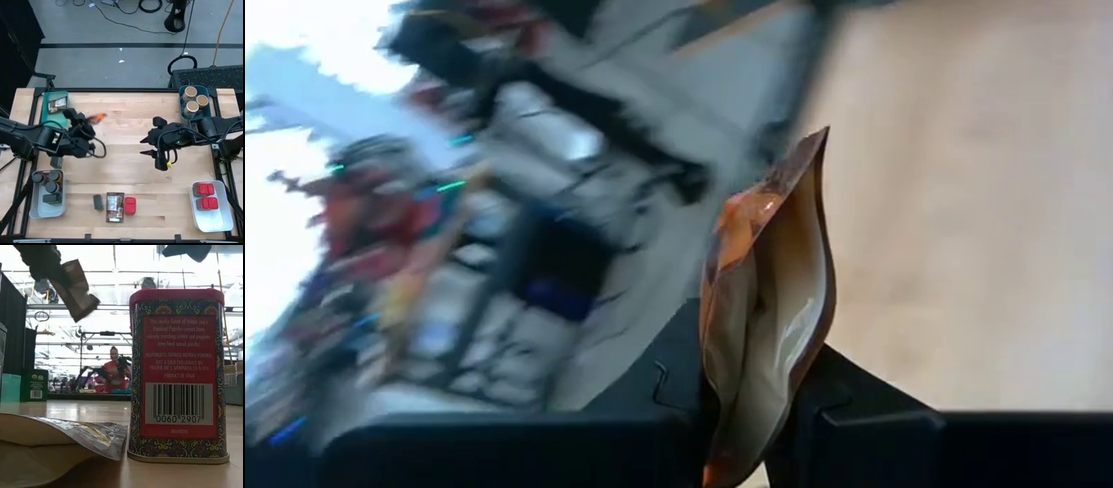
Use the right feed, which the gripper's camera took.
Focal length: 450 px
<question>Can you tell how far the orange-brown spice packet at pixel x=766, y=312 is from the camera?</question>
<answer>Its depth is about 0.08 metres.</answer>
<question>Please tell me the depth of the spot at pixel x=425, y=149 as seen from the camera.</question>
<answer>2.58 metres, roughly.</answer>
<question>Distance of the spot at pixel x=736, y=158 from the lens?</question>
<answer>It's 2.06 metres away.</answer>
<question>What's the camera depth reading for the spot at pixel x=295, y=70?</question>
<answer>Roughly 2.33 metres.</answer>
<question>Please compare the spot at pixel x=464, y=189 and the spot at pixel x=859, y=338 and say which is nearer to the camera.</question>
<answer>That would be the spot at pixel x=859, y=338.</answer>
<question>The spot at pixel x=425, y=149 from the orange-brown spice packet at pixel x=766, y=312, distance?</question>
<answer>About 2.96 metres.</answer>
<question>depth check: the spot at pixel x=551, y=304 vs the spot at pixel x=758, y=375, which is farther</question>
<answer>The farther one is the spot at pixel x=551, y=304.</answer>
